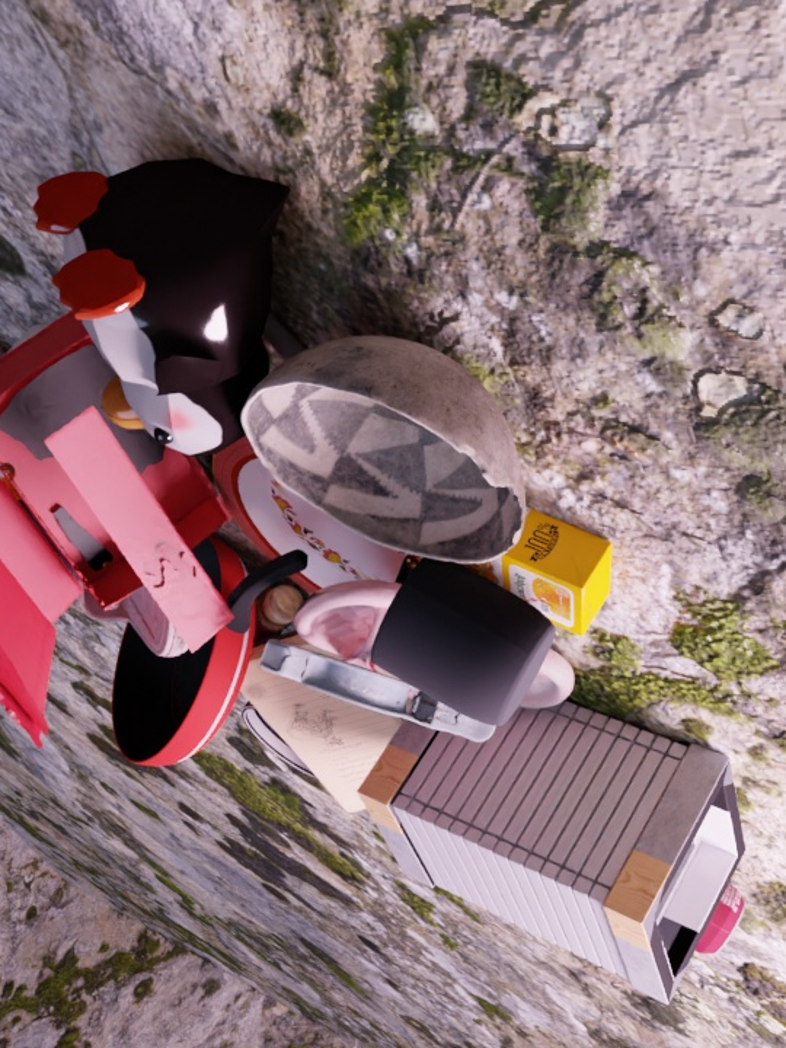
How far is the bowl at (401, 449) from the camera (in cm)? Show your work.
Opposite edges: (261, 381), (519, 538)
True size across the line of sight ≈ 18.1 cm
Size in the image = √((519 − 261)² + (538 − 381)²) = 302 px
Focal length ≈ 1340 px
Depth = focal length × true size ÷ size in the image = 1340 × 18.1 ÷ 302 = 80.3 cm
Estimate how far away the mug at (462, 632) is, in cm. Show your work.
Opposite edges: (392, 598), (534, 679)
True size across the line of sight ≈ 10.8 cm
Size in the image = √((534 − 392)² + (679 − 598)²) = 163 px
Depth = focal length × true size ÷ size in the image = 1340 × 10.8 ÷ 163 = 88.8 cm
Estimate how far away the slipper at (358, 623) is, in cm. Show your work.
Opposite edges: (301, 607), (574, 676)
True size across the line of sight ≈ 20.9 cm
Size in the image = √((574 − 301)² + (676 − 607)²) = 282 px
Depth = focal length × true size ÷ size in the image = 1340 × 20.9 ÷ 282 = 99.3 cm
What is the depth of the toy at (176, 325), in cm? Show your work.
Opposite edges: (185, 158), (185, 455)
True size across the line of sight ≈ 18.0 cm
Size in the image = 455 − 158 = 297 px
Depth = focal length × true size ÷ size in the image = 1340 × 18.0 ÷ 297 = 81.2 cm
